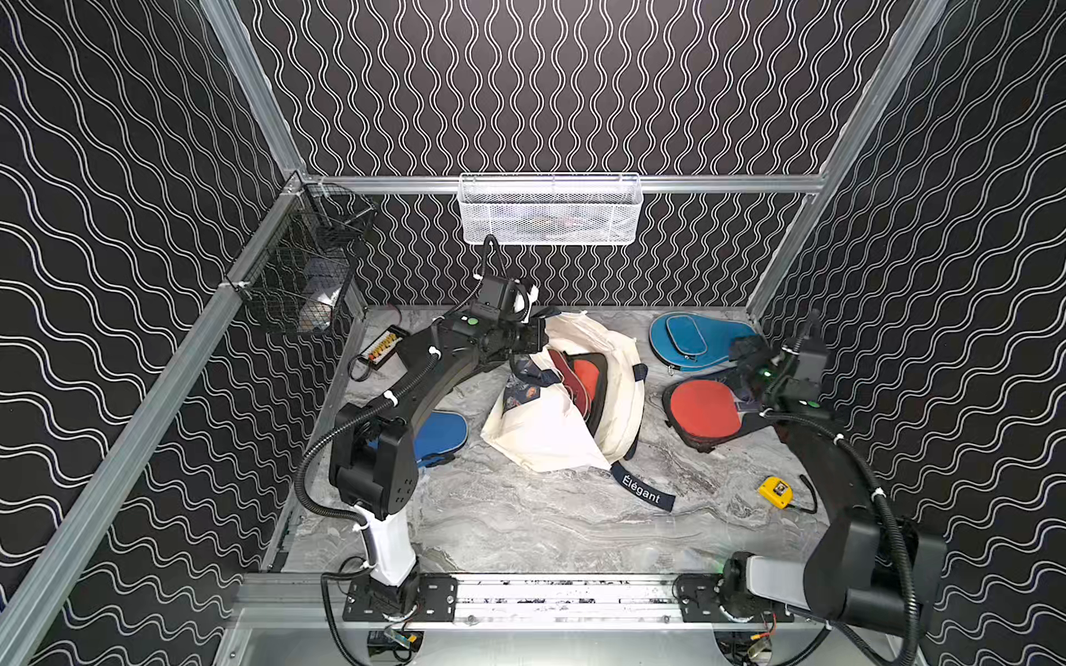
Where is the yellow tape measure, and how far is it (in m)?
(777, 491), 0.866 m
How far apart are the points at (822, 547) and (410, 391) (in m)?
0.512
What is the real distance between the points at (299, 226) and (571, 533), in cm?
93.0
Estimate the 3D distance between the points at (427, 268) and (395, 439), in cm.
78.5
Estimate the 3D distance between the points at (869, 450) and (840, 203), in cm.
54.1
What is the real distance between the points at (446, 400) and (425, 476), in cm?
19.6
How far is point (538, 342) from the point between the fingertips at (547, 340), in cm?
11.2
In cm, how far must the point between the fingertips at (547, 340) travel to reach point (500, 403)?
19.3
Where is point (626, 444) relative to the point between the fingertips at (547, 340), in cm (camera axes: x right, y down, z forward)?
15.9, 21.2, -3.5
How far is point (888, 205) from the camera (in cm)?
78.8
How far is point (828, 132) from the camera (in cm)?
87.8
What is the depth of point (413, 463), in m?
0.517
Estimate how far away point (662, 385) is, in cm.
106.4
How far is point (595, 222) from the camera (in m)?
0.972
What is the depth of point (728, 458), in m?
0.941
